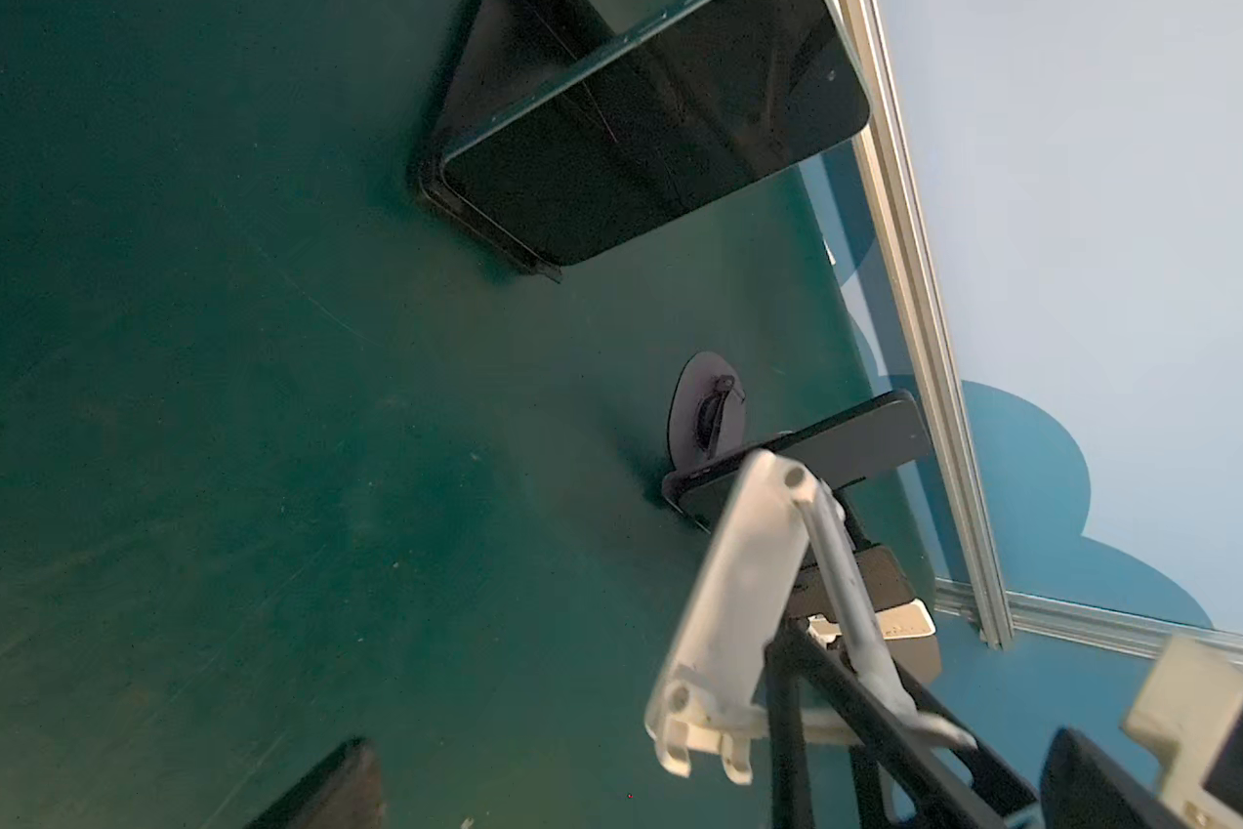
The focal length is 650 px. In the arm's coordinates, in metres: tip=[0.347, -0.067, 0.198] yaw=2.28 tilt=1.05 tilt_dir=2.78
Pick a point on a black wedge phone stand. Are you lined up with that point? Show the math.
Black wedge phone stand: at (500, 41)
Going straight down, the gripper lands at: (183, 559)
Offset right in the image ≈ 0.105 m
Offset up in the image ≈ 0.176 m
Image right, in the arm's axes = (cos(yaw), sin(yaw)) = (cos(2.28), sin(2.28)) = (-0.651, 0.759)
Image up, in the arm's axes = (-sin(yaw), cos(yaw)) = (-0.759, -0.651)
Move = offset right × image right + offset up × image up = 0.105 × (-0.651, 0.759) + 0.176 × (-0.759, -0.651) = (-0.202, -0.035) m
Target = tip + move = (0.347, -0.067) + (-0.202, -0.035) = (0.145, -0.102) m
Distance to move = √((-0.202)² + (-0.035)²) = 0.205 m
Lined up (within 0.02 m)? 0.205 ≥ 0.02, so no
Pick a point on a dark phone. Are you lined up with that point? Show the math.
Dark phone: at (661, 124)
Going straight down, the gripper lands at: (183, 559)
Offset right in the image ≈ 0.100 m
Offset up in the image ≈ 0.127 m
Image right, in the arm's axes = (cos(yaw), sin(yaw)) = (cos(2.28), sin(2.28)) = (-0.651, 0.759)
Image up, in the arm's axes = (-sin(yaw), cos(yaw)) = (-0.759, -0.651)
Move = offset right × image right + offset up × image up = 0.100 × (-0.651, 0.759) + 0.127 × (-0.759, -0.651) = (-0.161, -0.007) m
Target = tip + move = (0.347, -0.067) + (-0.161, -0.007) = (0.186, -0.074) m
Distance to move = √((-0.161)² + (-0.007)²) = 0.161 m
Lined up (within 0.02 m)? 0.161 ≥ 0.02, so no
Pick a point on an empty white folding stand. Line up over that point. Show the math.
Empty white folding stand: at (732, 600)
Going straight down, the gripper lands at: (183, 559)
Offset right in the image ≈ 0.133 m
Offset up in the image ≈ -0.031 m
Image right, in the arm's axes = (cos(yaw), sin(yaw)) = (cos(2.28), sin(2.28)) = (-0.651, 0.759)
Image up, in the arm's axes = (-sin(yaw), cos(yaw)) = (-0.759, -0.651)
Move = offset right × image right + offset up × image up = 0.133 × (-0.651, 0.759) + (-0.031) × (-0.759, -0.651) = (-0.063, 0.121) m
Target = tip + move = (0.347, -0.067) + (-0.063, 0.121) = (0.284, 0.054) m
Distance to move = √((-0.063)² + 0.121²) = 0.136 m
Already lined up (within 0.02 m)? 0.136 ≥ 0.02, so no
